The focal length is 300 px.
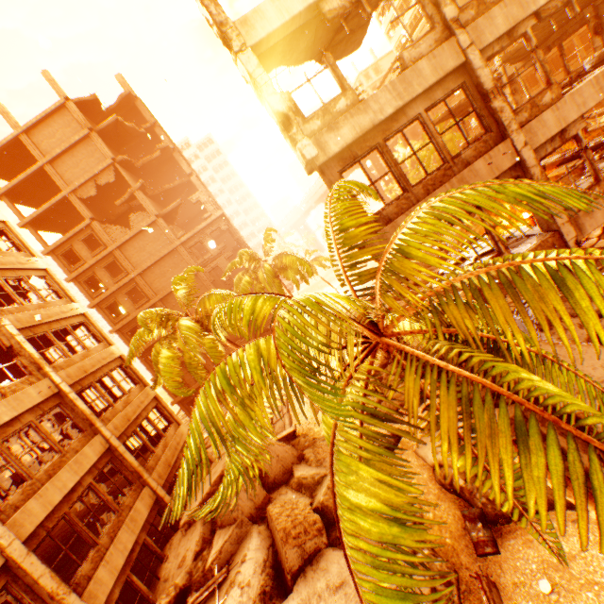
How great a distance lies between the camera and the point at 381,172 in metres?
66.3

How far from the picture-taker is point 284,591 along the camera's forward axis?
317 inches

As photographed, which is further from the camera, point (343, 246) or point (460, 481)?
point (460, 481)

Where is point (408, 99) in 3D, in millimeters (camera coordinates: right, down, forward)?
(2781, -5302, 7910)

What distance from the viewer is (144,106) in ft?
106

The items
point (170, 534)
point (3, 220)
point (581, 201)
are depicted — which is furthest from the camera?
point (3, 220)

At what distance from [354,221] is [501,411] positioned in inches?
121

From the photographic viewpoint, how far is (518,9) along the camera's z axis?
7949 mm

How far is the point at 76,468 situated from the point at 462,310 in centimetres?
1353

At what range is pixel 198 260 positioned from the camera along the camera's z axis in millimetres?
29844

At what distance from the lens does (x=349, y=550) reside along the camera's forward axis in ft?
8.32

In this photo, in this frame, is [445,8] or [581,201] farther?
[445,8]

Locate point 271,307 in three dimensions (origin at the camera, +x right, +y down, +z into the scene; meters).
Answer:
(-0.43, 0.07, 4.26)

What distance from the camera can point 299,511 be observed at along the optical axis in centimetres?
899

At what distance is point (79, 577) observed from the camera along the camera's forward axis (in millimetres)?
8852

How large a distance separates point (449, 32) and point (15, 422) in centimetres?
1748

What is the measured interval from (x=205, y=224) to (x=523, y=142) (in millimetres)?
26245

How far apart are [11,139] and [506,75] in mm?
39060

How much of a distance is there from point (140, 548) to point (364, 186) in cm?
1426

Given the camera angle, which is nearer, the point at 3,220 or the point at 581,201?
the point at 581,201

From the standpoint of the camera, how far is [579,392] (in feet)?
10.2

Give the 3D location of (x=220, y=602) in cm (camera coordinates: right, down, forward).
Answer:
(-206, 760, 764)

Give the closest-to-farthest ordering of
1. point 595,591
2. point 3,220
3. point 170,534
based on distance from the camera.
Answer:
point 595,591 → point 170,534 → point 3,220
